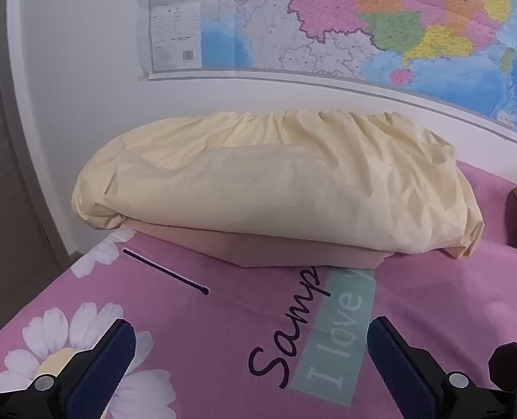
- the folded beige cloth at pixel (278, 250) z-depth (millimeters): 258
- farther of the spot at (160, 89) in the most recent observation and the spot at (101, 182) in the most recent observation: spot at (160, 89) in the most recent observation
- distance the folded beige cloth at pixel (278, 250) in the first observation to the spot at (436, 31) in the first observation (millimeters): 388
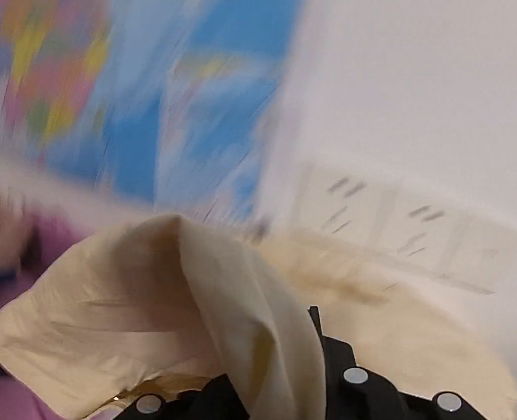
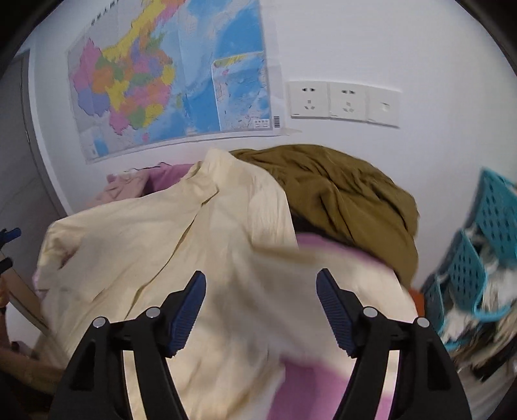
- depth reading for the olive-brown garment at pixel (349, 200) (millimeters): 296
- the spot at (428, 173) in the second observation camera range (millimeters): 259
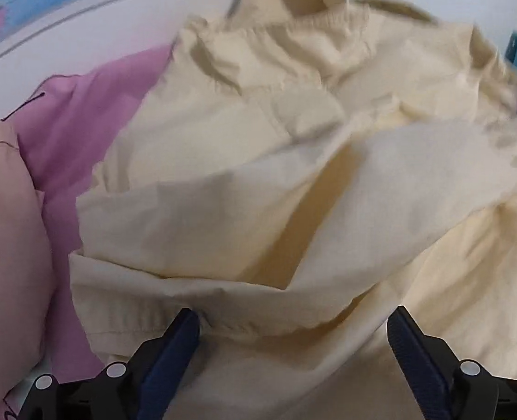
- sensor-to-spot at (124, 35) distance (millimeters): 222
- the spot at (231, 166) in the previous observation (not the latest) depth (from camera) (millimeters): 406
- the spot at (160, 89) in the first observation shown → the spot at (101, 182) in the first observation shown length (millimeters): 382
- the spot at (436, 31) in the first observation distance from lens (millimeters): 301
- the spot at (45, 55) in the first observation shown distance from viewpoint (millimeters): 706
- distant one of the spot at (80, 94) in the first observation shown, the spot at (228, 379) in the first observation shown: spot at (80, 94) in the first observation shown
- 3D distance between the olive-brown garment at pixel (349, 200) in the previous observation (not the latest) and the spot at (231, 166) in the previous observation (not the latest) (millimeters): 247
